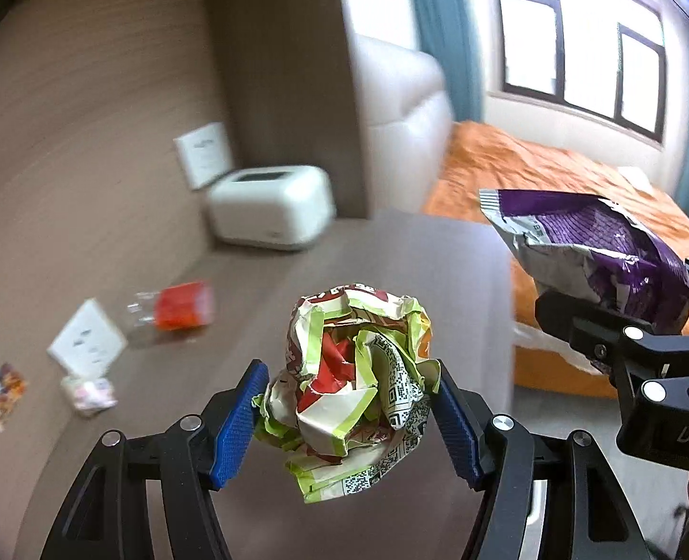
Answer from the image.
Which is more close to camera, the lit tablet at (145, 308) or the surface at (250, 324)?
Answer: No lit tablet visible.
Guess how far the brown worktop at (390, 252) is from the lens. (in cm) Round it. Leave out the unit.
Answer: 38
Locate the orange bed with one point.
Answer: (556, 176)
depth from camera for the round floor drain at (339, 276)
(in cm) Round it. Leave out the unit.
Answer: No round floor drain visible.
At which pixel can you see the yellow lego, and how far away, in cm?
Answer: No yellow lego in view.
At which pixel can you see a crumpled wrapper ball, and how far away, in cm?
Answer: (357, 385), 9 cm
